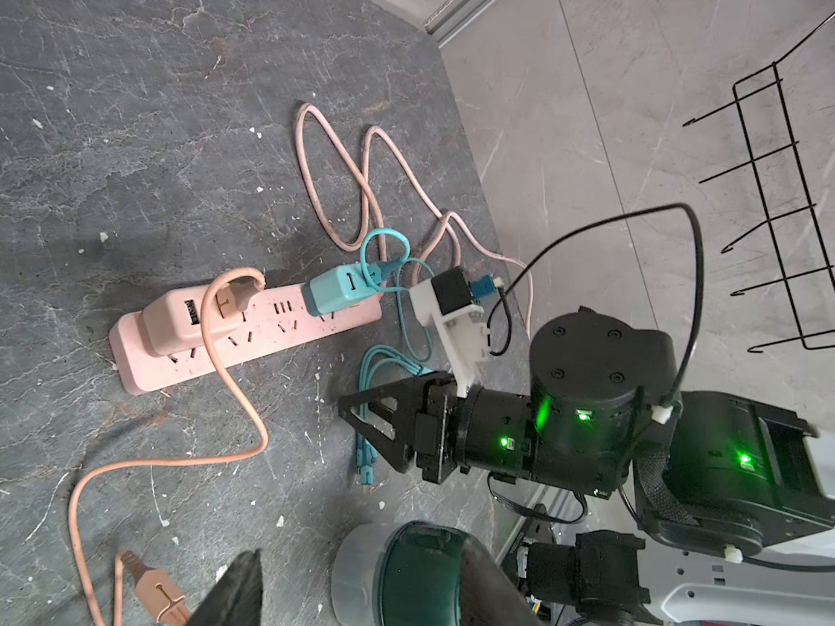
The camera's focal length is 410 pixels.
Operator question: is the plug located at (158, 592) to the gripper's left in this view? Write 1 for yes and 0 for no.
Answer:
1
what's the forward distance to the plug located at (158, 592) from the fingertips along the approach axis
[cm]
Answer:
6.3 centimetres more.
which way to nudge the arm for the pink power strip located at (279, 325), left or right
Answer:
Confirmed: left.
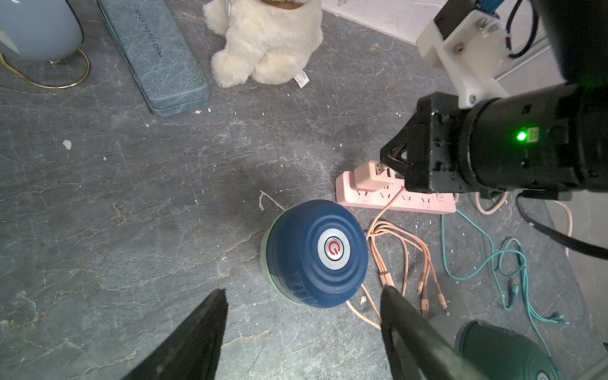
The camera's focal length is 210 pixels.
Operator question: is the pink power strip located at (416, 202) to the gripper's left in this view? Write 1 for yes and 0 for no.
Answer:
0
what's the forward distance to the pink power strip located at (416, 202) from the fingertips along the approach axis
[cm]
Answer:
22.7 centimetres more.
